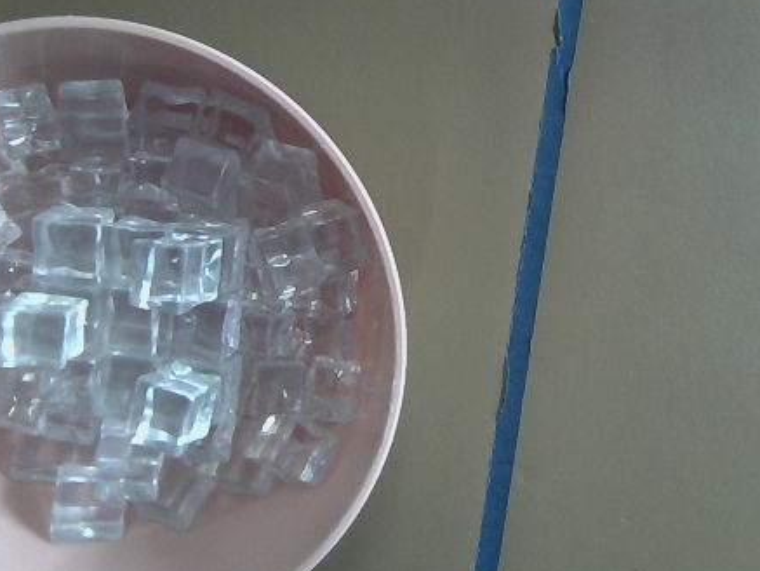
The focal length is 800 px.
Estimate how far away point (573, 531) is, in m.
0.354
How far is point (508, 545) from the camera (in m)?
0.355
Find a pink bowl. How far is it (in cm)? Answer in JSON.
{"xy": [247, 545], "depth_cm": 28.8}
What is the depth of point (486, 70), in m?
0.340
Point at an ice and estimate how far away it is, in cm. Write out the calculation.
Pixel: (39, 328)
Edges: (37, 366), (40, 292)
Span in the image = √((40 − 37)² + (366 − 292)²) = 74 px
Physical span ≈ 2.7 cm
Distance = focal length × physical span ÷ span in the image = 800 × 2.7 ÷ 74 = 29.2 cm
